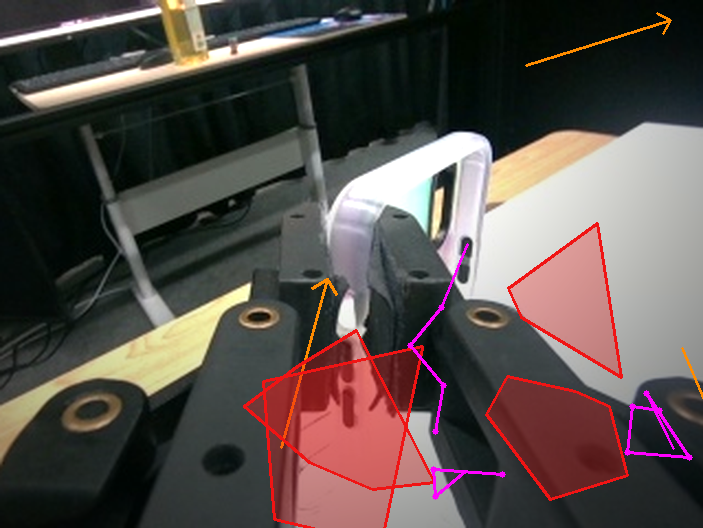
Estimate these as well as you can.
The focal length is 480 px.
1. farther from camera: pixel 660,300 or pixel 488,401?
Pixel 660,300.
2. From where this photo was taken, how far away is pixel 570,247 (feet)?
Roughly 1.2 feet.
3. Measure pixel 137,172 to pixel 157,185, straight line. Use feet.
Roughly 0.8 feet.
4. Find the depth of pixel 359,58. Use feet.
Roughly 7.4 feet.
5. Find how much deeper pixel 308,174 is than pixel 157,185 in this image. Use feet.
Roughly 0.9 feet.
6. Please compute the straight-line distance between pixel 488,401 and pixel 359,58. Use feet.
Roughly 7.9 feet.
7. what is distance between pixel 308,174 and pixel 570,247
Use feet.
Roughly 4.9 feet.
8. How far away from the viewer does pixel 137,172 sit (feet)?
Roughly 5.5 feet.
